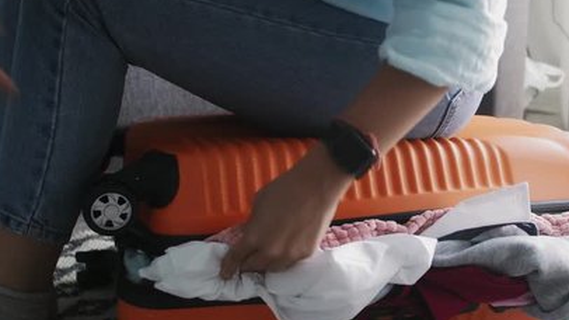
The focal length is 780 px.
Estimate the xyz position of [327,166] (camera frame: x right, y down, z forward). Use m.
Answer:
(0.03, 0.00, 0.57)

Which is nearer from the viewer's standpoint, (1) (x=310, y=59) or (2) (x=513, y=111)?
(1) (x=310, y=59)

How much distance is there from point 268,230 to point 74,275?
556 millimetres

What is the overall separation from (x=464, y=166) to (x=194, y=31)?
11.9 inches

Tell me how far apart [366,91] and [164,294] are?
11.0 inches

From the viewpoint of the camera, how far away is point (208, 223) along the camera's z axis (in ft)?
2.30

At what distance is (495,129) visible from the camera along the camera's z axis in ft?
2.78

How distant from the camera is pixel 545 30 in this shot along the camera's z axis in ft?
6.78

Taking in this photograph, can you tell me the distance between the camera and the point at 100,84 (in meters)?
0.71

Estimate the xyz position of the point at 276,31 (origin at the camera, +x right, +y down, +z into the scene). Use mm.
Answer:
(-6, -112, 688)

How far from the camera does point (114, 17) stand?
68cm

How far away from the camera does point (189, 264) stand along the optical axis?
0.66 meters

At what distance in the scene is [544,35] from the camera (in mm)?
2073

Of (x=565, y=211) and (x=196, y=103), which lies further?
(x=196, y=103)

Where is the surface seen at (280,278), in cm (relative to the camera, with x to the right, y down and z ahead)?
(0, 10, 64)

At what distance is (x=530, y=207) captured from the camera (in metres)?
0.77

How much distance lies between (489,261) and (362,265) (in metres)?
0.12

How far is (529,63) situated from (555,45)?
0.66 ft

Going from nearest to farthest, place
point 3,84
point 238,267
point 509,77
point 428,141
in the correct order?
point 3,84
point 238,267
point 428,141
point 509,77

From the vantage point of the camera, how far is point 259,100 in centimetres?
73

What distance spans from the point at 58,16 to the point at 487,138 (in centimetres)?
44

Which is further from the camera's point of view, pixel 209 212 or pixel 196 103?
pixel 196 103

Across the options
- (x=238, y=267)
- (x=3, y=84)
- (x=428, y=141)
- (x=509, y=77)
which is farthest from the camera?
(x=509, y=77)
